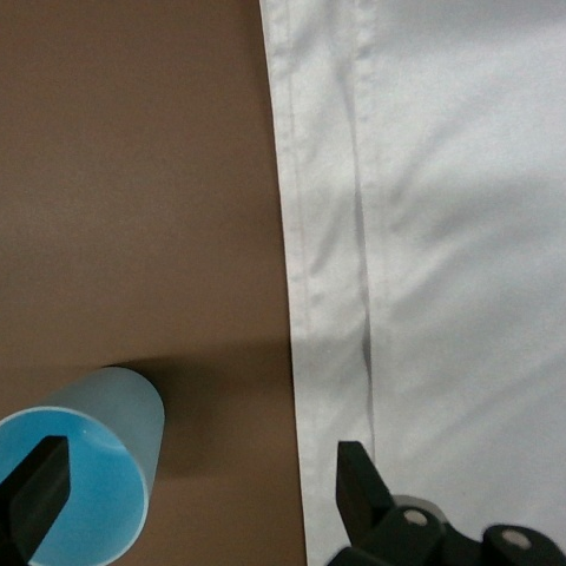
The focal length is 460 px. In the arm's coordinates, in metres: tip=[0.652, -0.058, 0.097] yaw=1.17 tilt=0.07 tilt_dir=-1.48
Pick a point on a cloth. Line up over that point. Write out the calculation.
Cloth: at (439, 126)
Spot straight below the gripper: (226, 375)
Error right in the picture ≈ 0.112 m
Error up in the picture ≈ 0.135 m
Picture right, in the arm's axes = (cos(yaw), sin(yaw)) = (cos(1.17), sin(1.17)) = (0.390, 0.921)
Picture up, in the arm's axes = (-sin(yaw), cos(yaw)) = (-0.921, 0.390)
Move = error right × picture right + error up × picture up = 0.112 × (0.390, 0.921) + 0.135 × (-0.921, 0.390) = (-0.081, 0.156) m
New position = tip + move = (0.652, -0.058) + (-0.081, 0.156) = (0.571, 0.098) m
Length of the move = √((-0.081)² + 0.156²) = 0.176 m
Lined up to begin with (within 0.02 m)? 0.176 ≥ 0.02, so no
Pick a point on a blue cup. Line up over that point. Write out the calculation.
Blue cup: at (109, 413)
Spot straight below the gripper: (226, 375)
Error right in the picture ≈ -0.045 m
Error up in the picture ≈ 0.005 m (measured parallel to the ground, though from here the point appears below the landing spot)
Picture right, in the arm's axes = (cos(yaw), sin(yaw)) = (cos(1.17), sin(1.17)) = (0.390, 0.921)
Picture up, in the arm's axes = (-sin(yaw), cos(yaw)) = (-0.921, 0.390)
Move = error right × picture right + error up × picture up = -0.045 × (0.390, 0.921) + 0.005 × (-0.921, 0.390) = (-0.022, -0.039) m
New position = tip + move = (0.652, -0.058) + (-0.022, -0.039) = (0.630, -0.097) m
Length of the move = √((-0.022)² + (-0.039)²) = 0.045 m
Lined up to begin with (within 0.02 m)? 0.045 ≥ 0.02, so no
